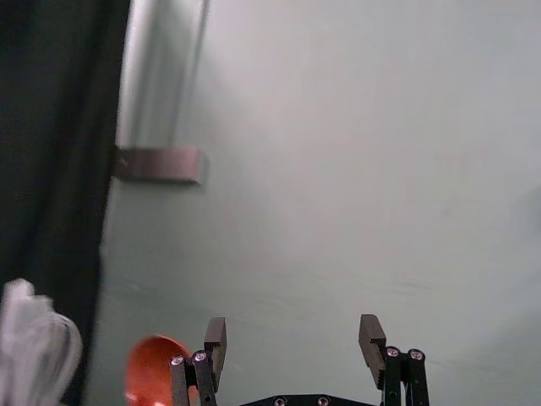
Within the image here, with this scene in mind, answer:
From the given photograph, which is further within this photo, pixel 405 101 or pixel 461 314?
pixel 405 101

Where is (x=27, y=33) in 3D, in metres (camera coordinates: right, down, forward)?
(-0.571, -0.401, 0.777)

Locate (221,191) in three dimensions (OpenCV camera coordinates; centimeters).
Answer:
(-12.4, -3.2, 86.0)

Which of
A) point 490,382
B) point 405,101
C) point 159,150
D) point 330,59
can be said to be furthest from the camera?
point 159,150

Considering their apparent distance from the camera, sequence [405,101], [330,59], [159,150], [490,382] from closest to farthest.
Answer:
1. [490,382]
2. [405,101]
3. [330,59]
4. [159,150]

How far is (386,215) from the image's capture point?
73.1 centimetres

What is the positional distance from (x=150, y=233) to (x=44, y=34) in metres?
0.552

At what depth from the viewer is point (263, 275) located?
31.16 inches

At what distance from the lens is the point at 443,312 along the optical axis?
669 mm

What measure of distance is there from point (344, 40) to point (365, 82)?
127 millimetres

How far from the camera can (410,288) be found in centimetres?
69.4

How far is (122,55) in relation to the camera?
0.973 meters

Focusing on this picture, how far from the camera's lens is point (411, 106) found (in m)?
0.751

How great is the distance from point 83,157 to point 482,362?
3.426 ft

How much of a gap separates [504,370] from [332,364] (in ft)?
1.057

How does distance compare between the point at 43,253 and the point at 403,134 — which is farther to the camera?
the point at 43,253

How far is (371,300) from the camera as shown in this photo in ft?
2.338

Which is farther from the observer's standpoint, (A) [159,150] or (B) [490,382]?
(A) [159,150]

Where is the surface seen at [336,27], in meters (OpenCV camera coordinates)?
(0.166, -0.443, 0.830)

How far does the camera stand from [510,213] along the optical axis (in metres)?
0.662

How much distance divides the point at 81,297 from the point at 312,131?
2.420 ft

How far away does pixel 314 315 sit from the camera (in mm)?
743

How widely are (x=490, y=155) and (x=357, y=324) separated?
45.3 cm
